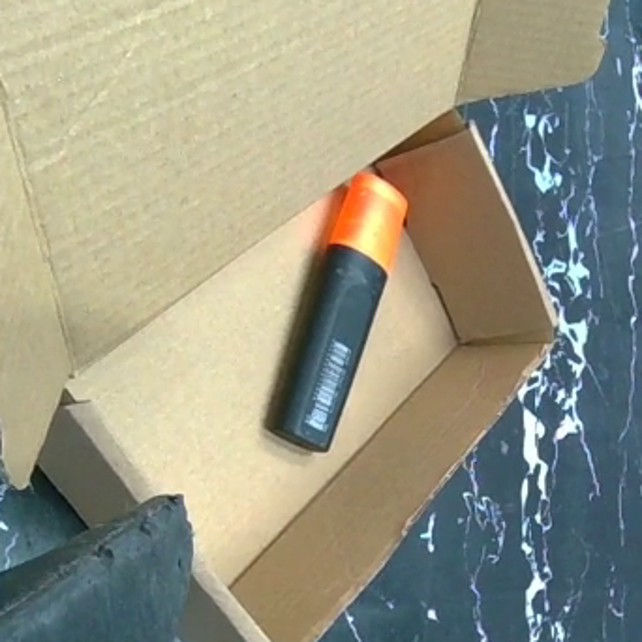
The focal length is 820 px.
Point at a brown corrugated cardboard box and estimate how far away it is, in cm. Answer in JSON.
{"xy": [177, 92], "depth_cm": 17.0}
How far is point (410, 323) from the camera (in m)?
0.342
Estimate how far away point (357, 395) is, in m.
0.318
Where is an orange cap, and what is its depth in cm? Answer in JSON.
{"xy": [370, 222], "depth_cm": 30.3}
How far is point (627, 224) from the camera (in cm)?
48.1
